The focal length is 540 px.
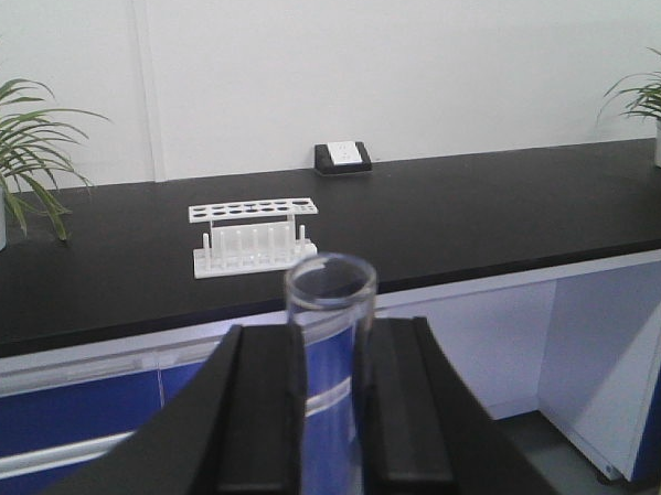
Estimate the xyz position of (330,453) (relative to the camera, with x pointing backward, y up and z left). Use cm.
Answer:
(-10.6, -3.9, 0.0)

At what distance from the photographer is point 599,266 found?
1.047 metres

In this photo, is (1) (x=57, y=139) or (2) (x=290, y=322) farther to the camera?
(1) (x=57, y=139)

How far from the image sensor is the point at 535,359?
5.440ft

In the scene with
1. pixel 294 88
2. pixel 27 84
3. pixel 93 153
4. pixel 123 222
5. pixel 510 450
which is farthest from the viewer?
pixel 294 88

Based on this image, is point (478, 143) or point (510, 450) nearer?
point (510, 450)

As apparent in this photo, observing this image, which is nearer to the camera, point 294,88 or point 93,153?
point 93,153

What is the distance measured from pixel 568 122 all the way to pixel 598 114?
0.385ft

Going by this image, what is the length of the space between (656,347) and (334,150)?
3.042 ft

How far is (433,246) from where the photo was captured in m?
1.038

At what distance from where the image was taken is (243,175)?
1492mm

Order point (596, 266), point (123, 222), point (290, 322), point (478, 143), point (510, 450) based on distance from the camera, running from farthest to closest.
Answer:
point (478, 143) → point (123, 222) → point (596, 266) → point (290, 322) → point (510, 450)

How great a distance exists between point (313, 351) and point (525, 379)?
1.724 metres

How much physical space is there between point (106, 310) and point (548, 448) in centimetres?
134.7

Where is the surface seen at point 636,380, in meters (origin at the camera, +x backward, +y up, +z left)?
(-1.344, -0.321, -0.737)

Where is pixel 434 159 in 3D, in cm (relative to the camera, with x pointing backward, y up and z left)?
(-164.2, 26.8, -31.5)

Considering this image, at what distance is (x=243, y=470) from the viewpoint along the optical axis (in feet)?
0.255

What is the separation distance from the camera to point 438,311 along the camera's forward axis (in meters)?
1.467

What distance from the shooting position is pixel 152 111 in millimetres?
1373

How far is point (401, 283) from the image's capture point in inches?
36.08

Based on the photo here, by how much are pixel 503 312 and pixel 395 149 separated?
0.568 meters

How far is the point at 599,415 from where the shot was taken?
1479 mm

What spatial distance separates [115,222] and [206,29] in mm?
549
